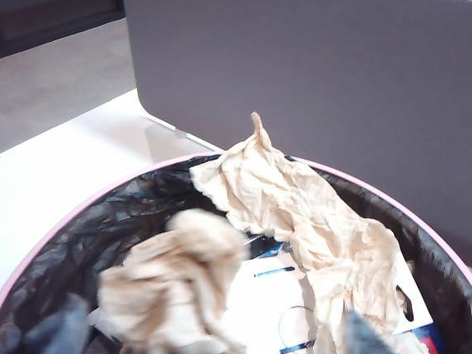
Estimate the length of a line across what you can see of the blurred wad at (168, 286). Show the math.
True size ≈ 5.6 cm
Edge pixels: (98, 286), (230, 286)
Size in the image = 230 - 98 = 132 px
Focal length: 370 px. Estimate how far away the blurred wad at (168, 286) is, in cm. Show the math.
Depth = focal length · true size / size in the image = 370 · 5.6 / 132 = 15.7 cm
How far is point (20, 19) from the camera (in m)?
2.486
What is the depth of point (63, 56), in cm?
250.3
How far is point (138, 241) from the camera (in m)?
0.239
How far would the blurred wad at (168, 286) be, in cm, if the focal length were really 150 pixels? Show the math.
Depth = focal length · true size / size in the image = 150 · 5.6 / 132 = 6.4 cm
